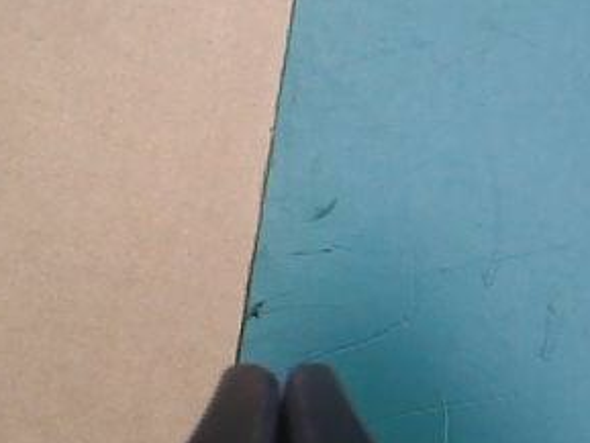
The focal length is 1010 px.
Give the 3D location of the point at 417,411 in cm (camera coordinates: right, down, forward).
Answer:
(3.2, 4.9, 26.5)

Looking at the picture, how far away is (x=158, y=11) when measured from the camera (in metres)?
0.279

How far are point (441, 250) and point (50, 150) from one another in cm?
11.1

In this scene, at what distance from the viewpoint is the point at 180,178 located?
0.900 feet

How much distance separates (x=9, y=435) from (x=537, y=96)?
0.167 meters

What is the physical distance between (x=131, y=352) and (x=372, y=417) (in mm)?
66

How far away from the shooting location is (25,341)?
0.895ft

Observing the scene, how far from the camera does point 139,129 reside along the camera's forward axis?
27.6 centimetres

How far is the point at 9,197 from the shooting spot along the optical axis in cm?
27.7

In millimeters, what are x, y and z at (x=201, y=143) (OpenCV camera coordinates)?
(-26, -21, 275)

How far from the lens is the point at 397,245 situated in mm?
269

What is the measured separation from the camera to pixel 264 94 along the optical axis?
0.275m

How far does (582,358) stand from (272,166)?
0.095 metres

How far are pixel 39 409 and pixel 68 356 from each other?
0.052 ft

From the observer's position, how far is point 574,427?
10.32 inches

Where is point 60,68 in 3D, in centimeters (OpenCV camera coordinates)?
(-6.6, -4.3, 27.9)

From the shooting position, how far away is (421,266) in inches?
10.57

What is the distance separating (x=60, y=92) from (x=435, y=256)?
11.3 centimetres
